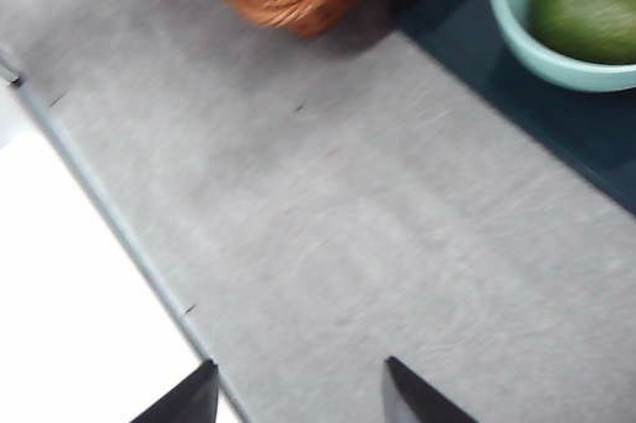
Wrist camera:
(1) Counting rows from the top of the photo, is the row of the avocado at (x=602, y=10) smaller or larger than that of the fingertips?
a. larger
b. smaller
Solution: b
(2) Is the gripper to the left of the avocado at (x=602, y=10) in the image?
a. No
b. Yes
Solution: b
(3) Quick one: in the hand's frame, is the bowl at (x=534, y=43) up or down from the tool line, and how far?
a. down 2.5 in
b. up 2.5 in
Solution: b
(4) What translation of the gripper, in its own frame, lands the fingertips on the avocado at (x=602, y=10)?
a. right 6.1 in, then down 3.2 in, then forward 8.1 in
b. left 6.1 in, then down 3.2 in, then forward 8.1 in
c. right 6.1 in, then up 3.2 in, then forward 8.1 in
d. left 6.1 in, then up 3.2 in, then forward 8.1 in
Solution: c
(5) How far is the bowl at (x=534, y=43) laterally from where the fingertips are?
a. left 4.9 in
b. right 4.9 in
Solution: b
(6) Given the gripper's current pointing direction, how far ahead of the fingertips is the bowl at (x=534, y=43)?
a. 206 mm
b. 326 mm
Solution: a
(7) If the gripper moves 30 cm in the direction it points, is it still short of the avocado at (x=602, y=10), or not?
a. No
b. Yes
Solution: a
